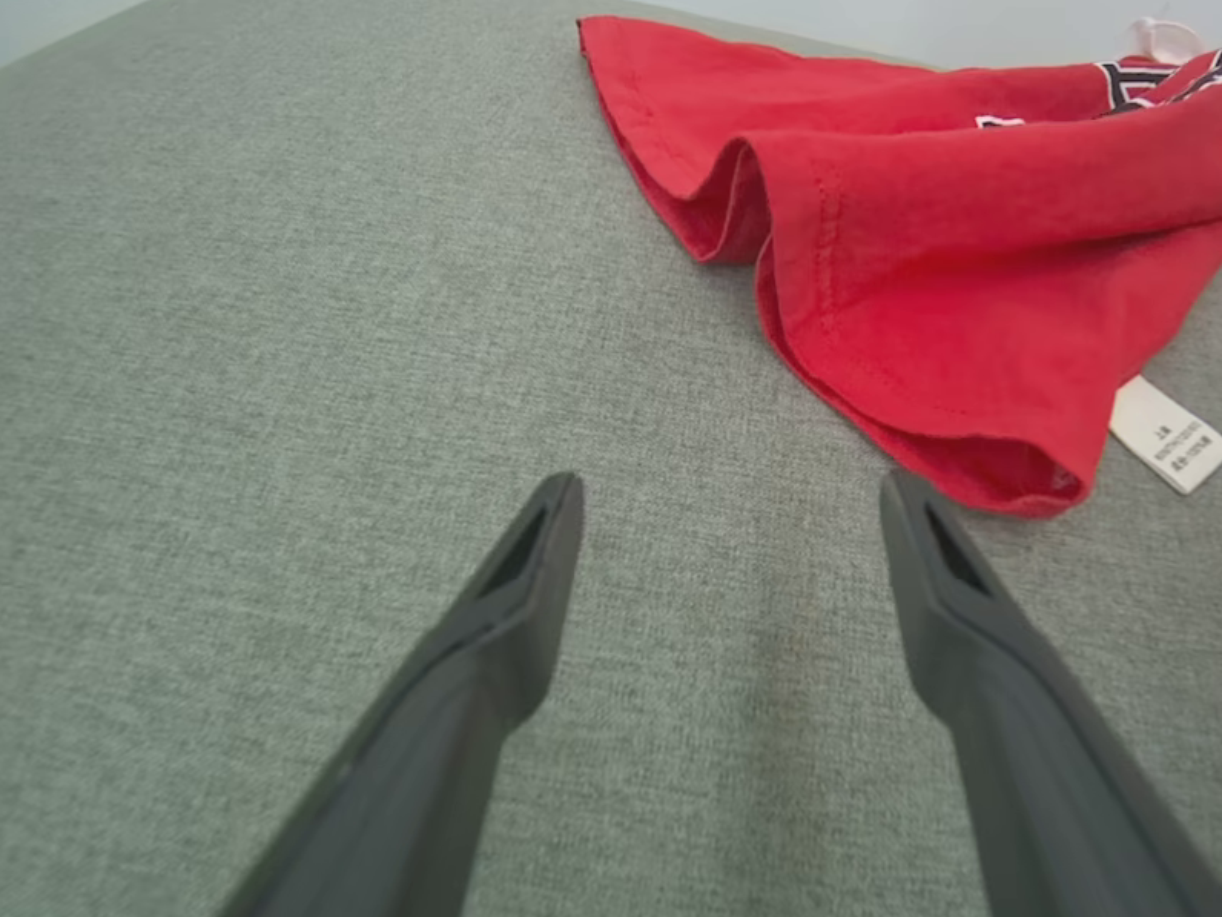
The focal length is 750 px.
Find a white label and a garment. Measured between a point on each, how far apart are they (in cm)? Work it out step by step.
White label: pixel (1169, 438), depth ≈ 18.8 cm
Garment: pixel (984, 218), depth ≈ 19.8 cm
Offset across the image ≈ 7.3 cm
Depth offset = 19.8 - 18.8 = 1.0 cm
Total distance = √(offset across the image² + depth offset²) = √(7.3² + 1.0²) = 7.4 cm
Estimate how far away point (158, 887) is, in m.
0.110
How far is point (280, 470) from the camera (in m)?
0.153
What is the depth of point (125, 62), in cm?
26.8
